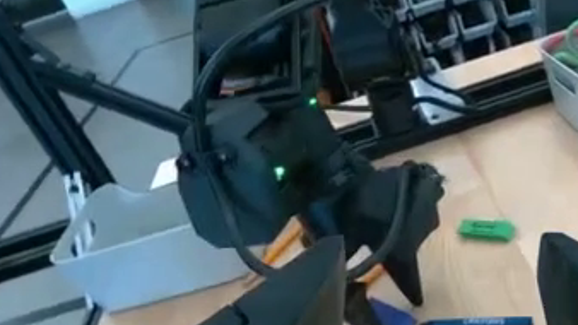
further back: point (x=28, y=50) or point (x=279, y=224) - Point (x=28, y=50)
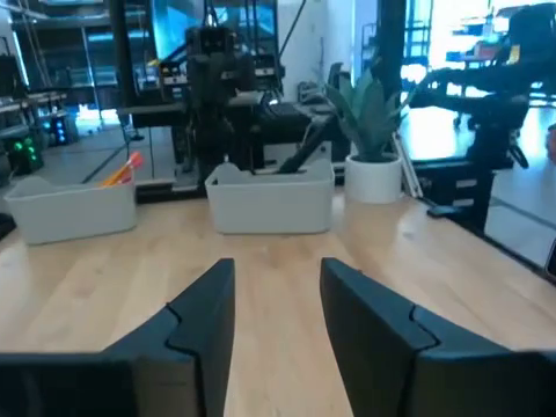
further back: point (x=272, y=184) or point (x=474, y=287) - Point (x=272, y=184)
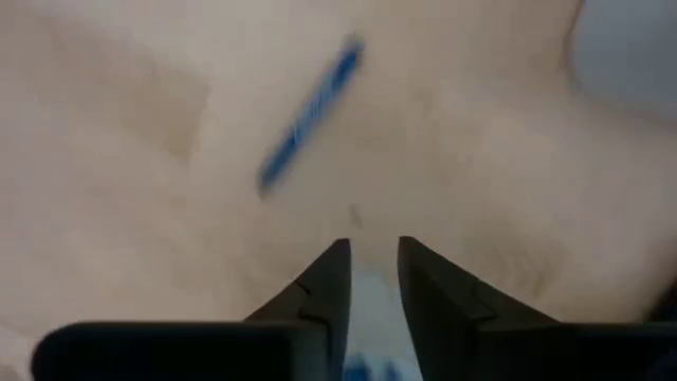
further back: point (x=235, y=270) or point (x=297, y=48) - Point (x=235, y=270)
